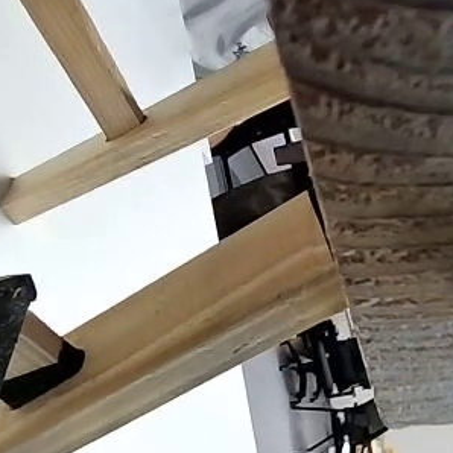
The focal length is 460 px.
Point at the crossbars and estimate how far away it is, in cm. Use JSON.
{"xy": [183, 318], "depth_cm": 12.5}
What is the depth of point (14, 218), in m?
0.303
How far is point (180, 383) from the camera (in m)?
0.125
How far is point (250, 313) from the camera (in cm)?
11.7
